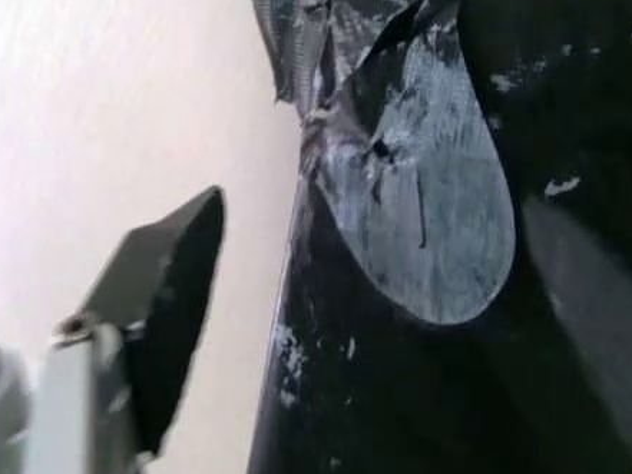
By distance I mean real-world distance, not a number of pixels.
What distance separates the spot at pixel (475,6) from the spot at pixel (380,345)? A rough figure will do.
Approx. 7 cm
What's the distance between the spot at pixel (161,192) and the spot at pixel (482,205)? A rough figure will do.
Approx. 24 cm
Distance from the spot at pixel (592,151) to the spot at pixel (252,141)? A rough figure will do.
Approx. 18 cm
